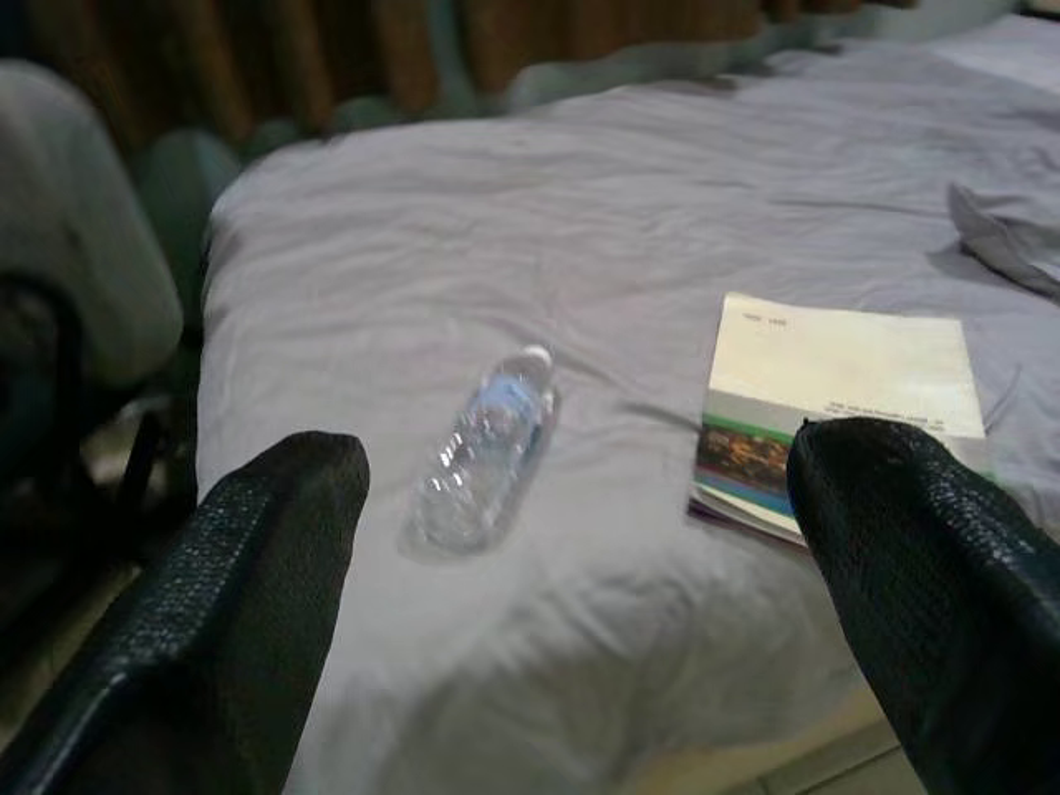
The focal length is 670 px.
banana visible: No
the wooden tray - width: Wooden tray not visible
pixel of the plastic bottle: column 479, row 451
